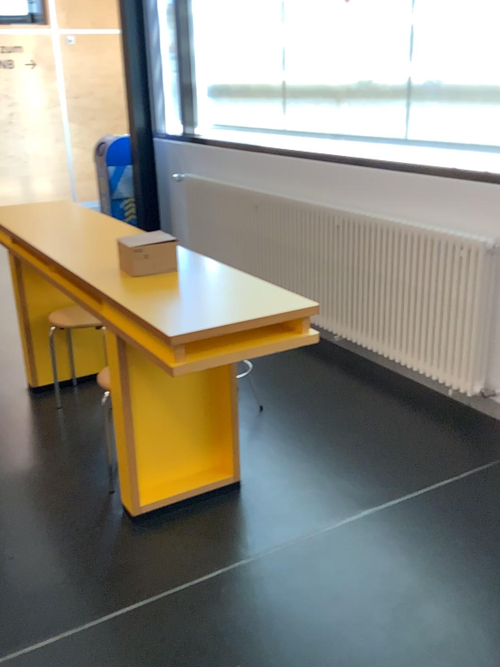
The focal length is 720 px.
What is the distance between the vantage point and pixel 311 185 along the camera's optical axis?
4.28m

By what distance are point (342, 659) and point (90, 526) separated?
108cm

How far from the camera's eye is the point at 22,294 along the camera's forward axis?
375 centimetres

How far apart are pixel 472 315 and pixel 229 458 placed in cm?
129

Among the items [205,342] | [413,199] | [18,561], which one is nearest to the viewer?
[205,342]

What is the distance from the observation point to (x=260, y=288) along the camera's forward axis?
91.7 inches

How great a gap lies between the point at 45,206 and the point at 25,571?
7.10 feet

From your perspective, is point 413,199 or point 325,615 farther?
point 413,199

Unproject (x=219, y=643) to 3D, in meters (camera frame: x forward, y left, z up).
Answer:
(2.08, 0.09, -0.90)

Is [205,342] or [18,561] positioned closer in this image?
[205,342]

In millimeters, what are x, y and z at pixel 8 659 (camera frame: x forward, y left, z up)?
(2036, 688, -929)

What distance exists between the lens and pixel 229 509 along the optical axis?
8.97ft

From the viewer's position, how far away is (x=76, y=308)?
3.72 m

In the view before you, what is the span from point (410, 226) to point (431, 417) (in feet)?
3.08

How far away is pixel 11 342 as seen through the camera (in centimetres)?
445

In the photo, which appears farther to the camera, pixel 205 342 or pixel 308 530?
pixel 308 530

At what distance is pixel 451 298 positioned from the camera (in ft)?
11.0

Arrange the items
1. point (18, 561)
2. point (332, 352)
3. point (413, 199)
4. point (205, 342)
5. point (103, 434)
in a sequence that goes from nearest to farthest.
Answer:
point (205, 342), point (18, 561), point (103, 434), point (413, 199), point (332, 352)

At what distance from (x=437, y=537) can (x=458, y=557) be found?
0.41ft

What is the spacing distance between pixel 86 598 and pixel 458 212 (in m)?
2.31

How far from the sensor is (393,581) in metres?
2.32

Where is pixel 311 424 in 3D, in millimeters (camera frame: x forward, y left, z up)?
(3380, -290, -428)

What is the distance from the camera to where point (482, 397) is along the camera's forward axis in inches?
133
